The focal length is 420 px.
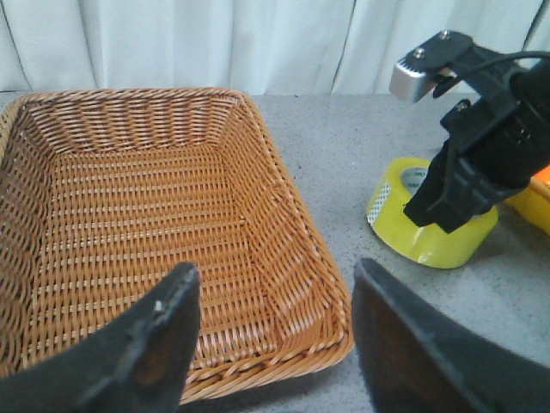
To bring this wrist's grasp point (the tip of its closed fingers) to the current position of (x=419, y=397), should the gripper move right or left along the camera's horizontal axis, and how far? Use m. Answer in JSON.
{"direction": "right", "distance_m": 0.024}

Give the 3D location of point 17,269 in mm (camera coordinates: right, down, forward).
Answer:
(-184, 57, 306)

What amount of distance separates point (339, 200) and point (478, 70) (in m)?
0.215

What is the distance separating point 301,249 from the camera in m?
0.313

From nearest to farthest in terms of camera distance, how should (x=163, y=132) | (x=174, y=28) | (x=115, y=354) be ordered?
(x=115, y=354), (x=163, y=132), (x=174, y=28)

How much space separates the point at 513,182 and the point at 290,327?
7.22 inches

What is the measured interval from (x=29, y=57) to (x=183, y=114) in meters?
0.209

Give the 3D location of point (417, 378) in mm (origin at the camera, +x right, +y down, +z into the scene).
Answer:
(23, 31, 71)

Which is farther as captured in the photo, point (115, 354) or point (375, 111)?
point (375, 111)

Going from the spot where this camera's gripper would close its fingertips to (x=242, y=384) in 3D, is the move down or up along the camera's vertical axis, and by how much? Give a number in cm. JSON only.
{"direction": "down", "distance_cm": 6.8}

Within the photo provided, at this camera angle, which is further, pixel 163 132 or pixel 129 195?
pixel 163 132

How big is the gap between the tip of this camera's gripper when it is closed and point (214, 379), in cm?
13.2

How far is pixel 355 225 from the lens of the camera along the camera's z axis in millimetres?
431

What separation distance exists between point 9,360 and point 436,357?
0.277m

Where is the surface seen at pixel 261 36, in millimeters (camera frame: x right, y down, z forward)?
(-19, -207, 578)

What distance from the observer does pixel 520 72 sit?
0.271m

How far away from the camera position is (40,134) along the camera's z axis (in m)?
0.415

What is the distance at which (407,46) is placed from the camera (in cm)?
65.2

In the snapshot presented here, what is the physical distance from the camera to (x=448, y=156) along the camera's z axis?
307 millimetres

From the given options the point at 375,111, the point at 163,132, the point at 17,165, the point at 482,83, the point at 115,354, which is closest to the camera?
the point at 115,354

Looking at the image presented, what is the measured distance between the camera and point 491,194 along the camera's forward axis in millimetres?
298

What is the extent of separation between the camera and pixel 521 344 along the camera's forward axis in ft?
1.129

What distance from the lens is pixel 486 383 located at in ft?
0.187

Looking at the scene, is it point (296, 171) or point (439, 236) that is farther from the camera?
point (296, 171)

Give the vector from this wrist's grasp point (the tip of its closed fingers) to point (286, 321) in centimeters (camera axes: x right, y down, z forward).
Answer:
(0.8, 6.1, 18.5)

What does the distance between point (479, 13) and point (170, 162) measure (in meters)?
0.523

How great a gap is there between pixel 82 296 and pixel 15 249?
5.9 cm
